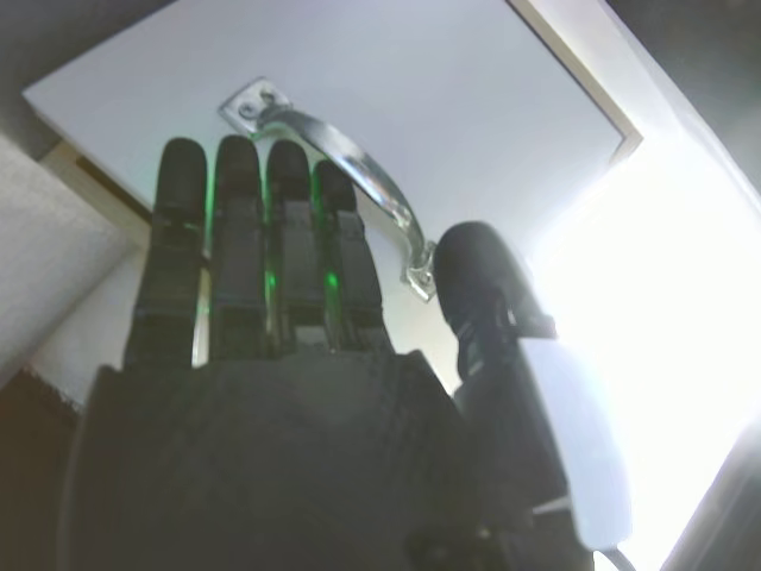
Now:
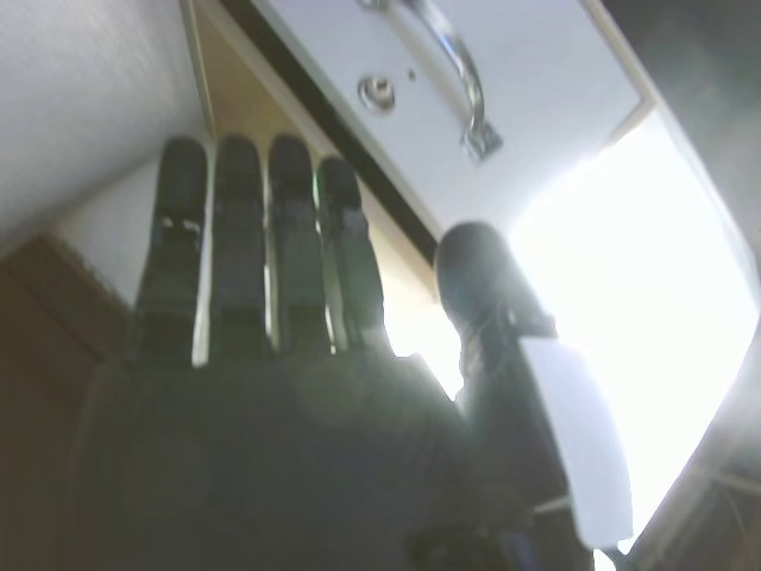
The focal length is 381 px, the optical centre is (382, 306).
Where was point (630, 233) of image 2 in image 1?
[638, 243]
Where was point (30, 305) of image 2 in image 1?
[34, 407]
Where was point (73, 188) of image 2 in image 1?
[27, 337]
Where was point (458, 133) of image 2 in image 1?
[398, 268]
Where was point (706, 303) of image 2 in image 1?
[732, 305]
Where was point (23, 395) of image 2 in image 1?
[48, 491]
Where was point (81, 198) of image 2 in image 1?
[40, 337]
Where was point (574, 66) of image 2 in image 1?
[538, 122]
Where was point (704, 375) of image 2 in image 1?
[733, 385]
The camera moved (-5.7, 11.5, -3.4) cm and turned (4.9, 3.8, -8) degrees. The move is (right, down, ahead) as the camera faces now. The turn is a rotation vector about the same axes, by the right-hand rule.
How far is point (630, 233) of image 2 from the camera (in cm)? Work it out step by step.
Match in image 1: (638, 243)
Lens distortion: too large to triangulate
Estimated depth ≈ 55.6 cm
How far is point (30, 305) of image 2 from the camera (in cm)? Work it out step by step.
Match in image 1: (34, 407)
Lens distortion: too large to triangulate
Estimated depth ≈ 49.7 cm
